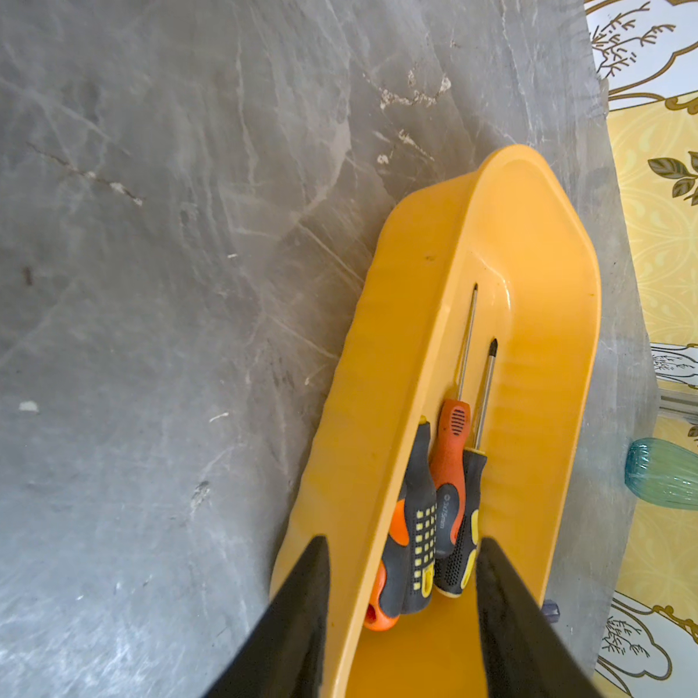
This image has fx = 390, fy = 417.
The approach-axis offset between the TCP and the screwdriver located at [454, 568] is 9.1 centimeters.
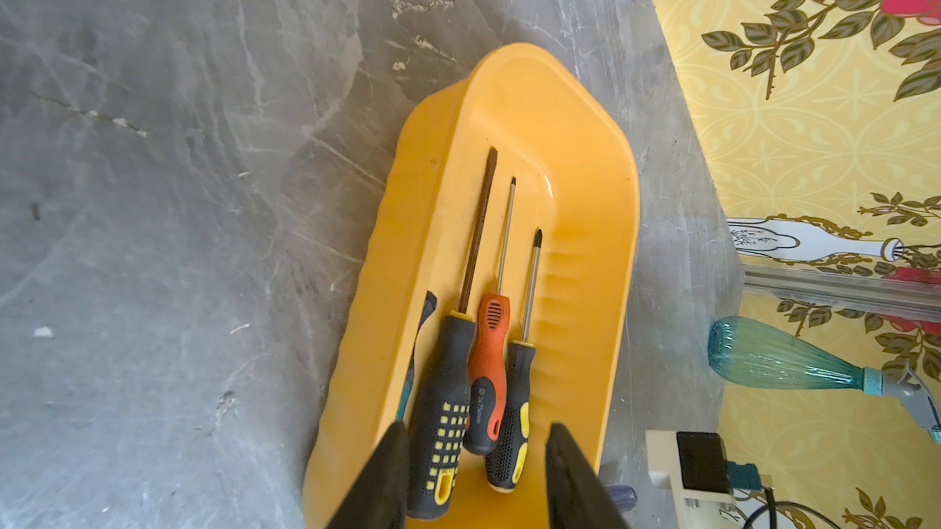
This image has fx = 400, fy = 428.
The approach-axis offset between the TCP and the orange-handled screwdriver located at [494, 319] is 12.8 centimeters.
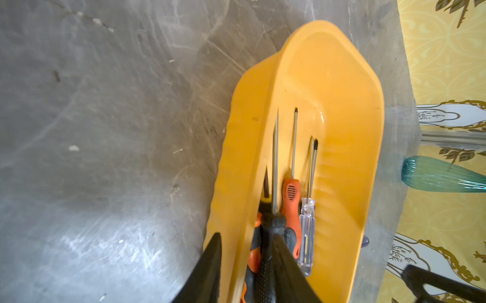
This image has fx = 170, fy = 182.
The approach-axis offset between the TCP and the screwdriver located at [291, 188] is 8.4 centimeters.
